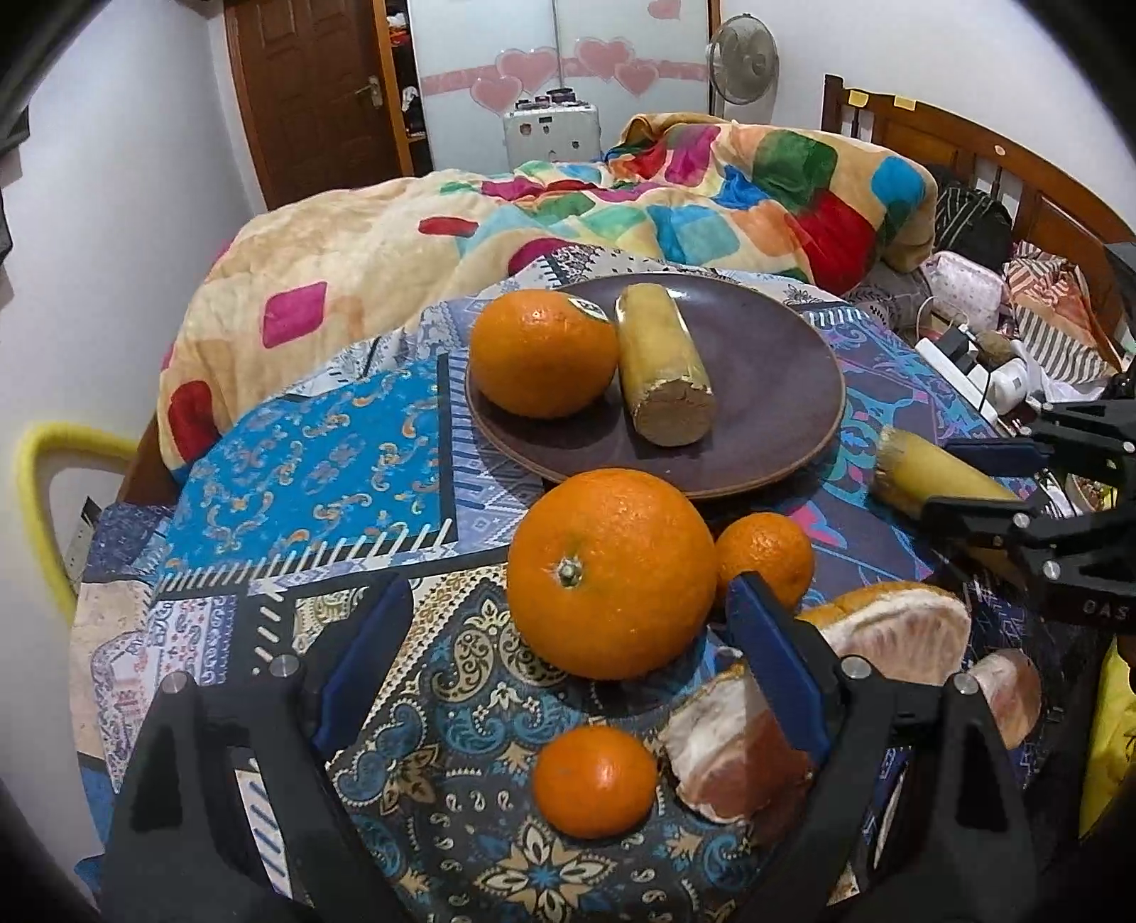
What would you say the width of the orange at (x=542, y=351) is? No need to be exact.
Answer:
65 millimetres.
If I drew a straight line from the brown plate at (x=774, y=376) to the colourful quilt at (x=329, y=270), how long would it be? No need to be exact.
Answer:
514 millimetres.
